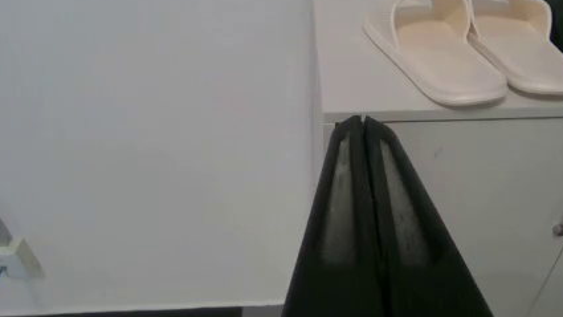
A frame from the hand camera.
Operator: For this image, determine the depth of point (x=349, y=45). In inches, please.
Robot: 13.8 in
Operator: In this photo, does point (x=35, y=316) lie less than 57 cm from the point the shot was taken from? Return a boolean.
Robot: false
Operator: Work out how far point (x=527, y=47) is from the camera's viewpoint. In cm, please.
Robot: 31.3 cm
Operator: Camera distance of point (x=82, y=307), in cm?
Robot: 81.7 cm
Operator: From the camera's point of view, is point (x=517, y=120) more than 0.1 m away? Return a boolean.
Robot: true
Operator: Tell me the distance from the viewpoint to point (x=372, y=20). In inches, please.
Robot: 14.3 in
